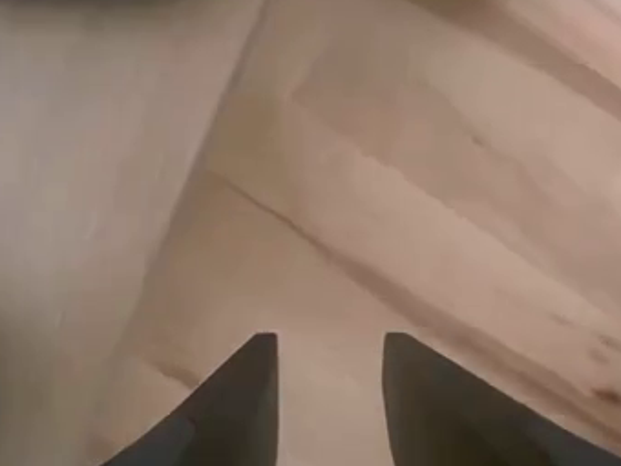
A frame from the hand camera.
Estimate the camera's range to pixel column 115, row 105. 12.7 cm
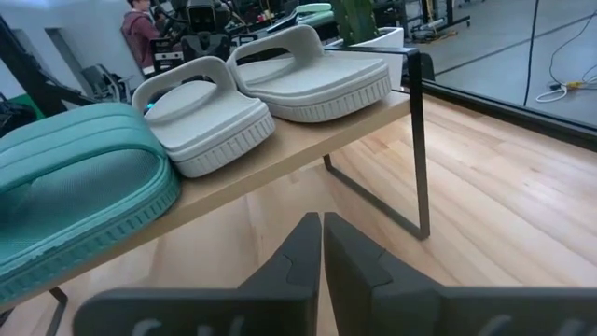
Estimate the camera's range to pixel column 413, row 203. 33.8 cm
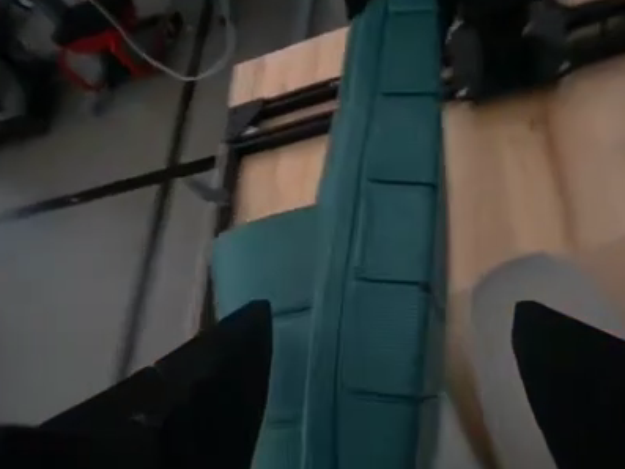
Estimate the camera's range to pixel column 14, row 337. 222.6 cm
